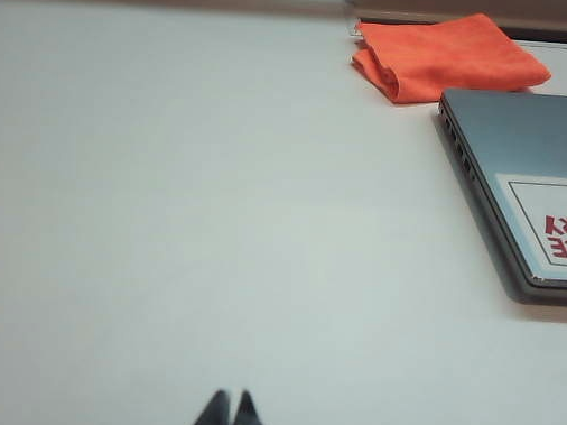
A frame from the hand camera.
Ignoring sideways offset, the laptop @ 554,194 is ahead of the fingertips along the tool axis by 229 mm.
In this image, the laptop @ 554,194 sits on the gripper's right.
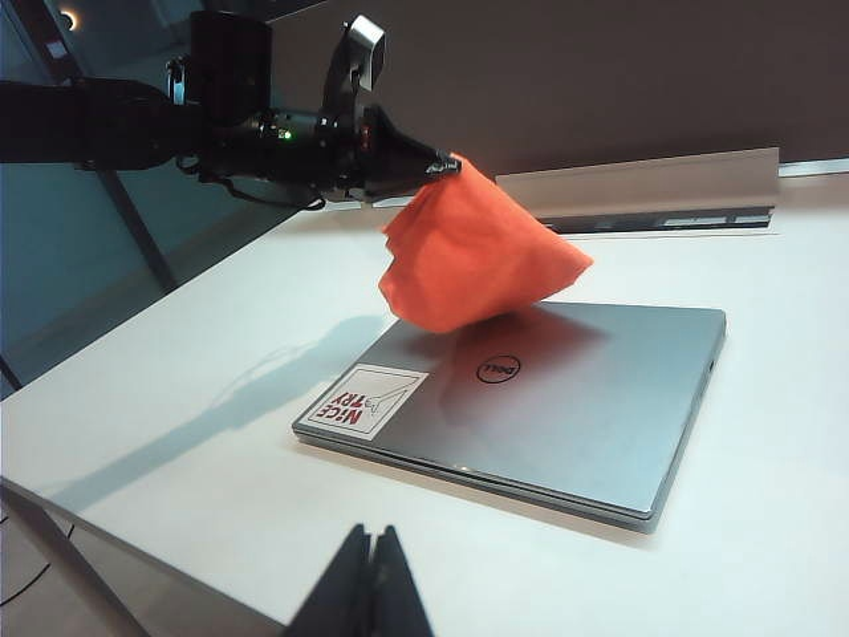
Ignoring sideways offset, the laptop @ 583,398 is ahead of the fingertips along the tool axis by 303 mm.
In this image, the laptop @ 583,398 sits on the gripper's right.
